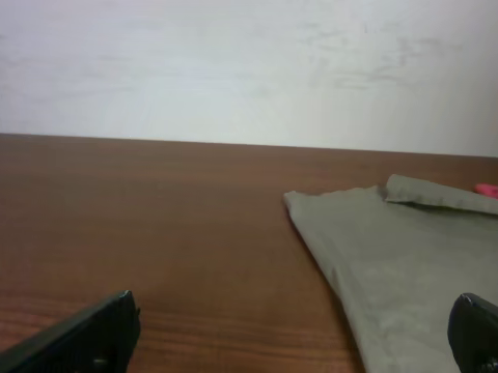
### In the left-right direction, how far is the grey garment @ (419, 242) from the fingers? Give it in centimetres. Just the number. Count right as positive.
14.3

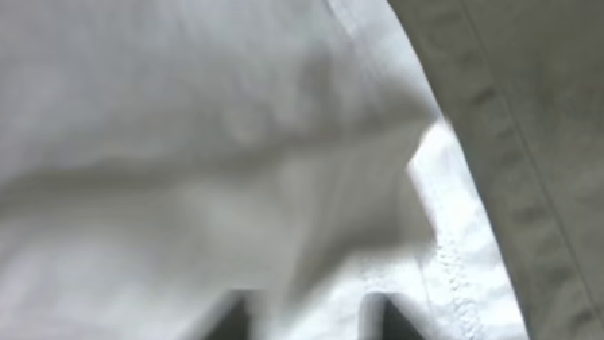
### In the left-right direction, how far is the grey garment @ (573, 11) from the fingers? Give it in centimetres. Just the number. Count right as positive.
8.5

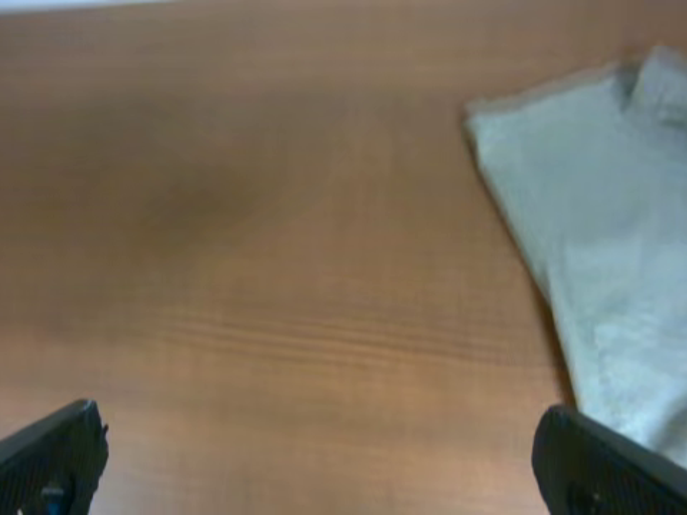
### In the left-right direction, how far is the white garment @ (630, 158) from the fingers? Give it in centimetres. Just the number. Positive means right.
26.1

